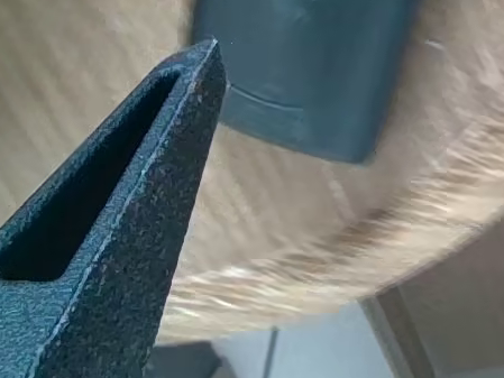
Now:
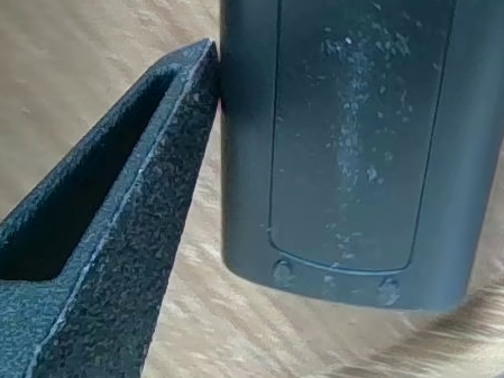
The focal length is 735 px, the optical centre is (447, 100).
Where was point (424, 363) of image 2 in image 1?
[356, 249]
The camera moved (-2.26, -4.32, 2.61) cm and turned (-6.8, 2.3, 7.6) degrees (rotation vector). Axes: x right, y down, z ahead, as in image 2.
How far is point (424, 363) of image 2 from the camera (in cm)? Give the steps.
In image 1: (356, 249)
Lens distortion: small
With the camera's turn undone = (356, 249) rotated by (6.8, -2.3, -7.6) degrees = (342, 173)
Disparity in y = 173 − 363 = -190 px
Pixels from centre = 173 − 100 = 73 px
Depth = (focal length × move down − pixels from centre × move ahead) / disparity = (735 × (-4.32) − 73 × 2.61) / (-190) = (-3175.2 − 190.53) / (-190) = -3365.73 / (-190) = 17.7 cm
